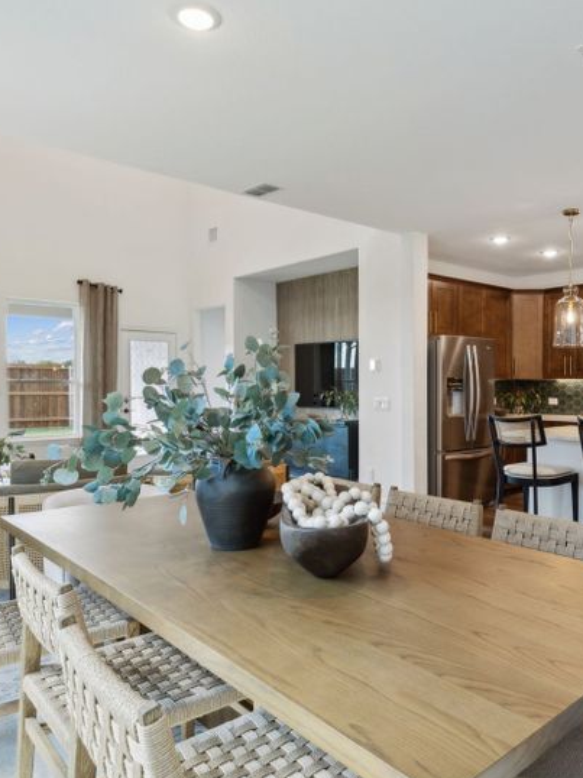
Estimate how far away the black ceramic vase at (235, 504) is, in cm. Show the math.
Edges: (234, 469), (234, 551)
Real size: about 23.4 cm
Size in the image = 551 - 469 = 82 px
Focal length: about 620 px
Distance from the camera = focal length * real size / size in the image = 620 * 23.4 / 82 = 176.9 cm
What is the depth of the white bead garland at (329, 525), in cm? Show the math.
Edges: (279, 527), (390, 526)
Real size: about 28.1 cm
Size in the image = sqrt((390 - 279)^2 + (527 - 526)^2) = 111 px
Distance from the camera = focal length * real size / size in the image = 620 * 28.1 / 111 = 157.0 cm
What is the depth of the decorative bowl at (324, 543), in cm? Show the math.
Edges: (279, 539), (369, 539)
Real size: about 21.4 cm
Size in the image = 369 - 279 = 90 px
Distance from the camera = focal length * real size / size in the image = 620 * 21.4 / 90 = 147.4 cm
